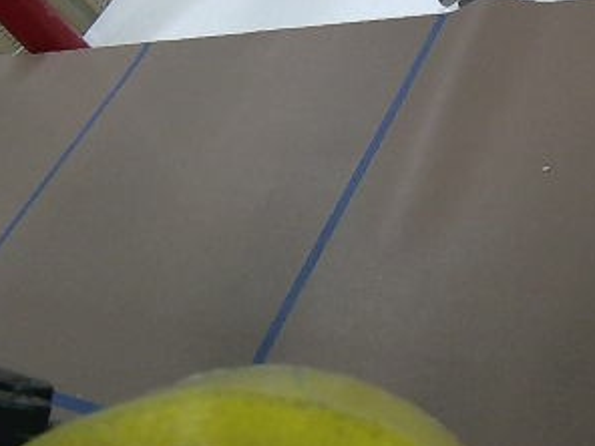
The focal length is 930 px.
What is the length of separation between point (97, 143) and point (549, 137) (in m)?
0.514

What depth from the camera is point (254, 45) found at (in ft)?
3.021

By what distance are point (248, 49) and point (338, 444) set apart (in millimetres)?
812

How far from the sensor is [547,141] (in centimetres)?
61.1

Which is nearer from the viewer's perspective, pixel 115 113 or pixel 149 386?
pixel 149 386

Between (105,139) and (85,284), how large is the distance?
8.02 inches

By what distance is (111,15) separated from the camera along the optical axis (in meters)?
1.451

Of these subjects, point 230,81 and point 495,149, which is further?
point 230,81

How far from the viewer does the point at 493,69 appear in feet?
2.259

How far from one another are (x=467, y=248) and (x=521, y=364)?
0.102m

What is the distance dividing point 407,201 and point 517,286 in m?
0.128

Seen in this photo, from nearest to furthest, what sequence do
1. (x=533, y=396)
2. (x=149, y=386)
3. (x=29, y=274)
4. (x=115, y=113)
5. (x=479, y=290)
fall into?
1. (x=533, y=396)
2. (x=479, y=290)
3. (x=149, y=386)
4. (x=29, y=274)
5. (x=115, y=113)

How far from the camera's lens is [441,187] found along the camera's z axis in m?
0.642

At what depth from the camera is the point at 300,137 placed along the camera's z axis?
2.548 ft

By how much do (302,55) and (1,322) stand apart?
0.355 metres

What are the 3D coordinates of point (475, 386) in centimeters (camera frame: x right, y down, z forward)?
(10.1, 9.3, 52.4)

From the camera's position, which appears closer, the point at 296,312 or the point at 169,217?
the point at 296,312

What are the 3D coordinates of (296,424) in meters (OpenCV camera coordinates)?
(0.000, 0.030, 0.140)

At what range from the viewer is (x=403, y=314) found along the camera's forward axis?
1.936 ft

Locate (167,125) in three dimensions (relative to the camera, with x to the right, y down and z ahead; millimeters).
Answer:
(-124, -95, 914)

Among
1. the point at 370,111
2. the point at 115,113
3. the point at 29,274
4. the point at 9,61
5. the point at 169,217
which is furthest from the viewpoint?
the point at 9,61

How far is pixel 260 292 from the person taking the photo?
26.78 inches

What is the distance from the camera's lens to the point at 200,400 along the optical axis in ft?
0.474
